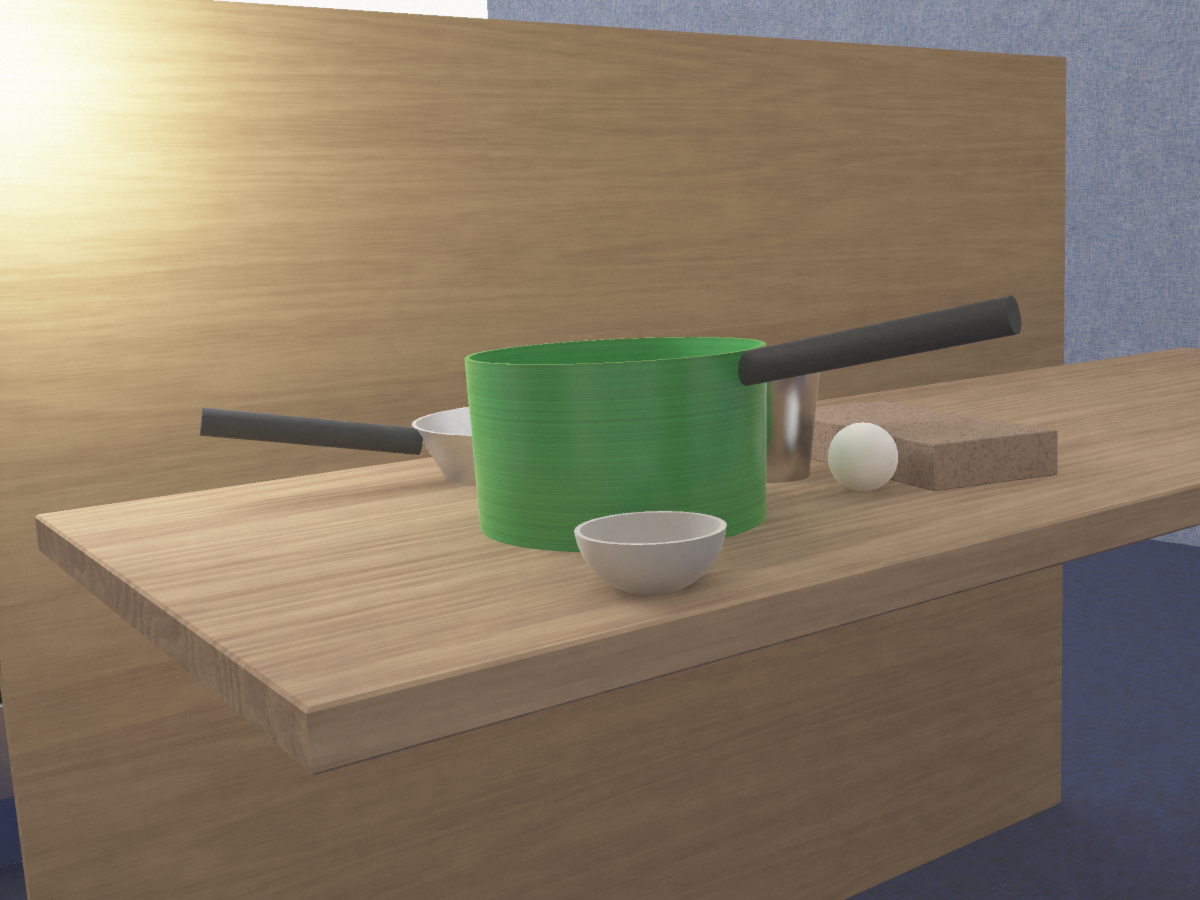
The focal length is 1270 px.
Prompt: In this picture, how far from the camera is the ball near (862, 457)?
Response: It's roughly 89.1 cm from the lens.

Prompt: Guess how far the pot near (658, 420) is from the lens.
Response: The camera is 76.0 cm from the pot near (658, 420).

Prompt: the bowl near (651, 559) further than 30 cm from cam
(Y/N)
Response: Y

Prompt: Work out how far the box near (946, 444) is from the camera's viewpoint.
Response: About 90.3 cm.

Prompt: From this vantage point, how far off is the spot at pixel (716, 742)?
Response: Roughly 168.3 cm from the viewpoint.

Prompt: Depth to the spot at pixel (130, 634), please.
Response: About 123.9 cm from the camera.

